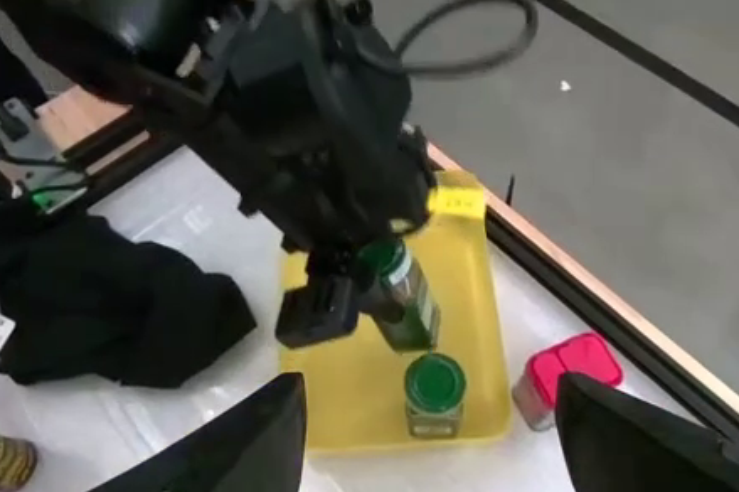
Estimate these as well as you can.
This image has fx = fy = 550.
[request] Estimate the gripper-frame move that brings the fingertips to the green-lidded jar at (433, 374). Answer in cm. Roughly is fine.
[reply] 2 cm to the right / 13 cm down / 25 cm forward
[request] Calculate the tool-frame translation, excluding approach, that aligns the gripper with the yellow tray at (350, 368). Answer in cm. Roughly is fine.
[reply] 4 cm to the left / 18 cm down
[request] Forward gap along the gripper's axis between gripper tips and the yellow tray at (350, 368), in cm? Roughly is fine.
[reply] 36 cm
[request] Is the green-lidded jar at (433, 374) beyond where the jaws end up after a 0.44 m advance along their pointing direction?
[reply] No
